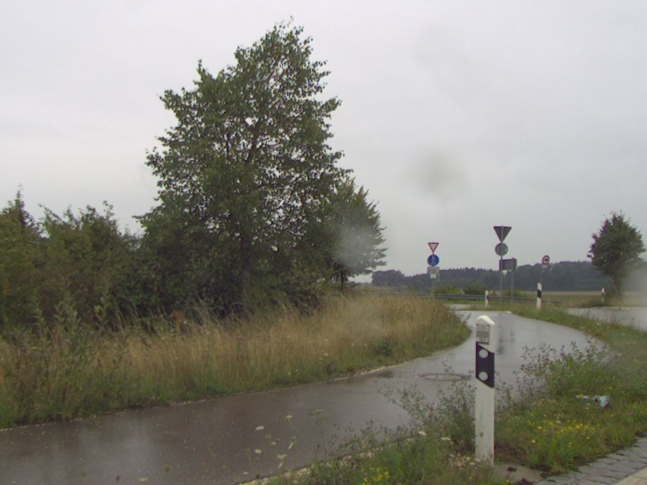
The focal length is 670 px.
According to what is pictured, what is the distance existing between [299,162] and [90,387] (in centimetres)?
825

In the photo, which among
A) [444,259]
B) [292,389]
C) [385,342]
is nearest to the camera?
[292,389]

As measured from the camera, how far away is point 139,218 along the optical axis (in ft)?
45.5

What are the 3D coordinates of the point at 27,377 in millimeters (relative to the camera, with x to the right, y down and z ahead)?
(-2942, 1287, 6262)

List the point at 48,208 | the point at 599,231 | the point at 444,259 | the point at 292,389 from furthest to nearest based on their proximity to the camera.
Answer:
the point at 599,231
the point at 444,259
the point at 48,208
the point at 292,389

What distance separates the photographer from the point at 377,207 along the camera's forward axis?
34673mm

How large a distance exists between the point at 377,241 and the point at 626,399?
26.9 metres

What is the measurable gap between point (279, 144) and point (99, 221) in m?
5.50

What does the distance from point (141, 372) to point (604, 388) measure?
497 centimetres

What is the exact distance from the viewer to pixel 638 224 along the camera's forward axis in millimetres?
47741

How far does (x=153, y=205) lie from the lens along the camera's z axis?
576 inches

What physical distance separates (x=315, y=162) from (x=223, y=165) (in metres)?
2.60

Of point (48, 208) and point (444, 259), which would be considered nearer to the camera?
point (48, 208)

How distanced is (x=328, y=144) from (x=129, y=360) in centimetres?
764

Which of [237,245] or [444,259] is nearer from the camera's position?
[237,245]

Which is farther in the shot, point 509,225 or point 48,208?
point 509,225

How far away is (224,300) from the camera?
18.2 m

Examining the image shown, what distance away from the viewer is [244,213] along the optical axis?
41.5 feet

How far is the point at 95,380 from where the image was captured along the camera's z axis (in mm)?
6438

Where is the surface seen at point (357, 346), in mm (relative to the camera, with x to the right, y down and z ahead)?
(506, 1556, 10510)

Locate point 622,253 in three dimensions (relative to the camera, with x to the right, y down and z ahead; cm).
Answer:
(1947, 83, 4732)

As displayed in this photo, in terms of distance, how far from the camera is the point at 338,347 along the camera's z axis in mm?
10440

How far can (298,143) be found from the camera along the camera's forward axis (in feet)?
43.0
